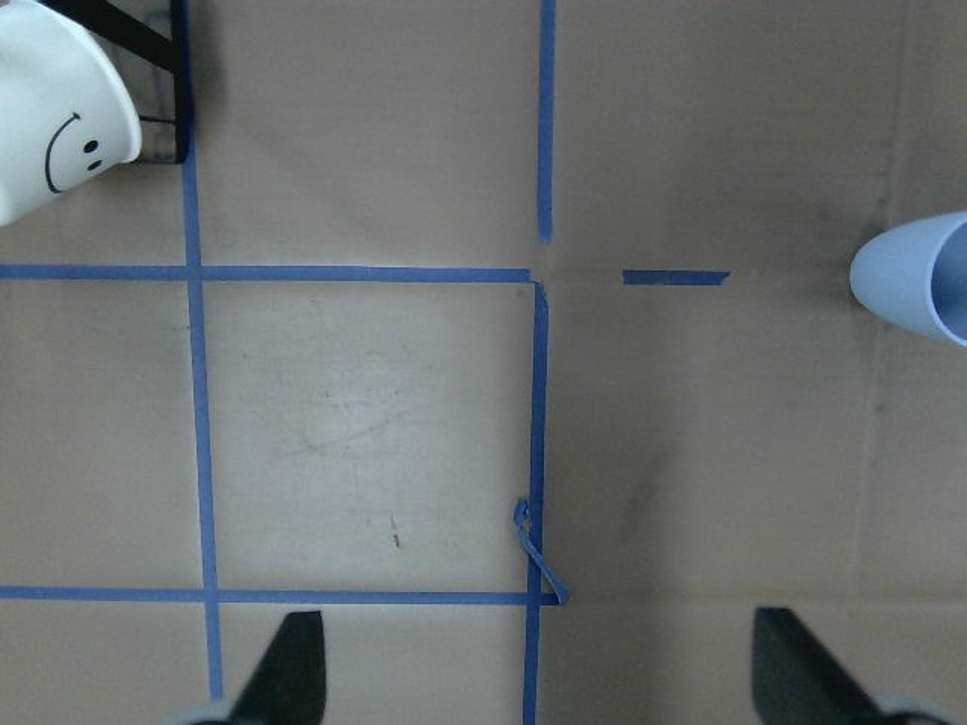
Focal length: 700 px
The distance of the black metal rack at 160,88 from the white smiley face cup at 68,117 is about 114 mm.
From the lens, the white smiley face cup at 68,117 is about 348 mm away.
